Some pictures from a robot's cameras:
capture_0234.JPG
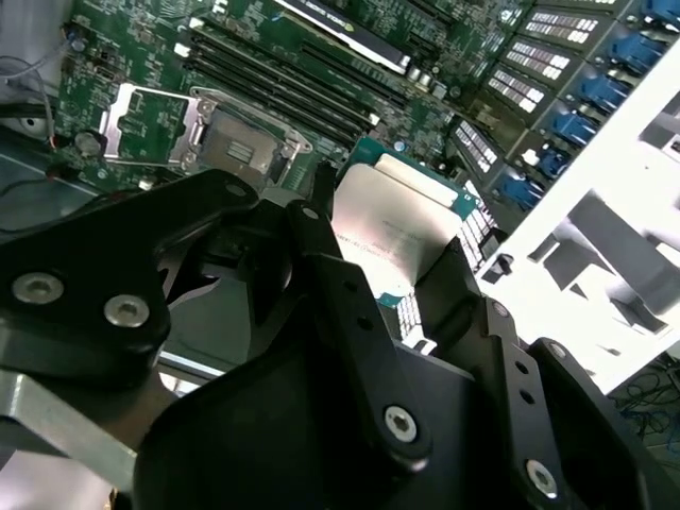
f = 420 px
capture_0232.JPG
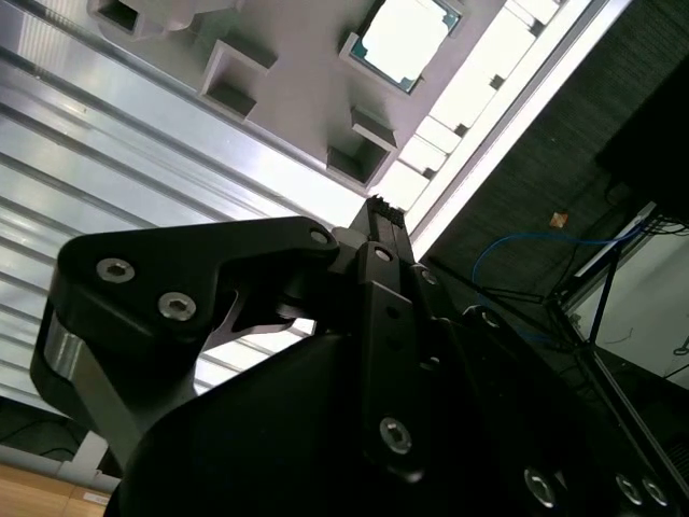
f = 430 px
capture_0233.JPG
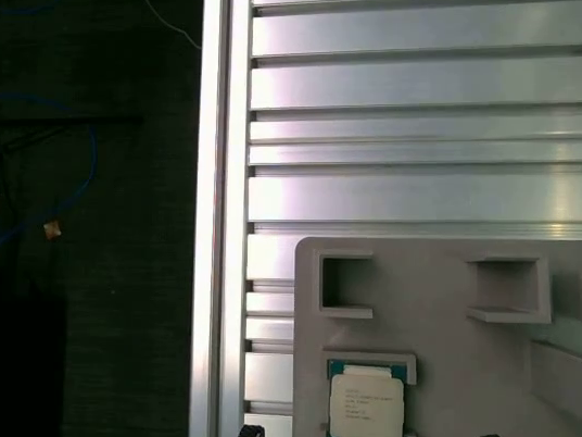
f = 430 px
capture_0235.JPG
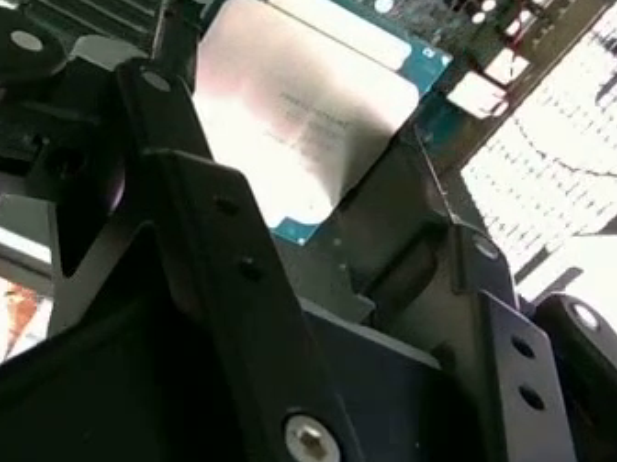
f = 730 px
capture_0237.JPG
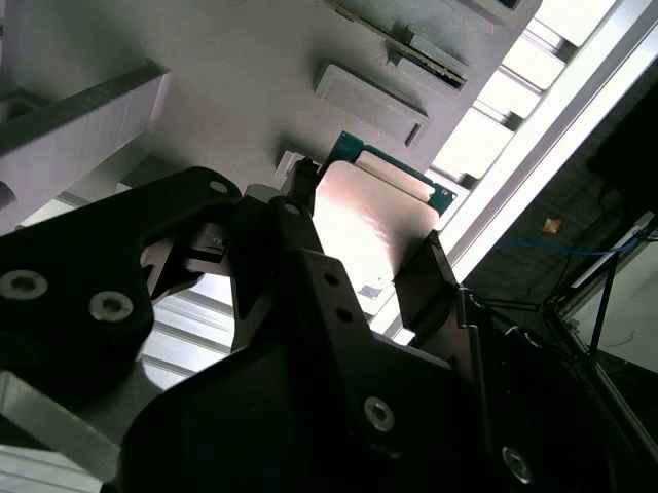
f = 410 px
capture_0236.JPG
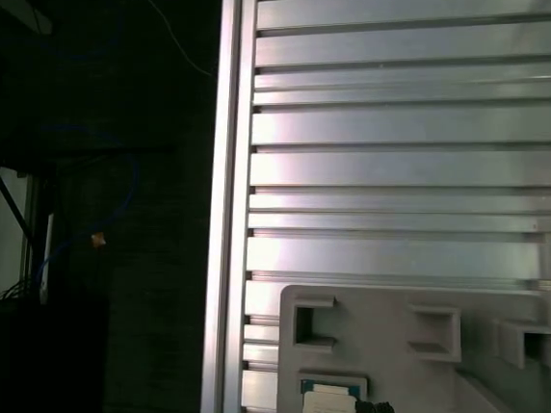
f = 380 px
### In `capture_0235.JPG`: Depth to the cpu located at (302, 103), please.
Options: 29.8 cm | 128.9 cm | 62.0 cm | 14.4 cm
14.4 cm

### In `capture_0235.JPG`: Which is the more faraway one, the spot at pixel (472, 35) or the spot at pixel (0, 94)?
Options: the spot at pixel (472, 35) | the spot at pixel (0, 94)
the spot at pixel (472, 35)

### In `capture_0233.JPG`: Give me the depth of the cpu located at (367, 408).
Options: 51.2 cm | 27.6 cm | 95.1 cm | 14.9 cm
27.6 cm

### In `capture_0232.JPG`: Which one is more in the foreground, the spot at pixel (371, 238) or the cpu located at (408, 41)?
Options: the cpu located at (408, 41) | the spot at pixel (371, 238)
the spot at pixel (371, 238)

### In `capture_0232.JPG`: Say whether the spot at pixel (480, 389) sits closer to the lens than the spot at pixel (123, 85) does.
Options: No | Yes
Yes

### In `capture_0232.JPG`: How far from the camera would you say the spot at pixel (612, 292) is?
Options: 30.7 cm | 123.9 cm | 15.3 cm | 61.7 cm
123.9 cm

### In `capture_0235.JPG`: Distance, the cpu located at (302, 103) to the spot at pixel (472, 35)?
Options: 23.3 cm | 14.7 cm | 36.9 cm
23.3 cm

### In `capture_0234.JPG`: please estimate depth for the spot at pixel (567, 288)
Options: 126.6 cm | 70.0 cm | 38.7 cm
38.7 cm

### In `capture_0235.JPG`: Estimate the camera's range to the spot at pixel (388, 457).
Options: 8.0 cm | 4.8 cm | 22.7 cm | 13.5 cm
8.0 cm

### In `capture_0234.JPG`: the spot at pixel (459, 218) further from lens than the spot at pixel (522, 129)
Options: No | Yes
No

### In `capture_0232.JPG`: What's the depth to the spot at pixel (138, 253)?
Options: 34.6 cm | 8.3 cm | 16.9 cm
8.3 cm

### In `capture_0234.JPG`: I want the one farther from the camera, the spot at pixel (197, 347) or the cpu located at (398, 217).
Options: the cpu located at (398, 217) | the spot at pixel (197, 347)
the spot at pixel (197, 347)

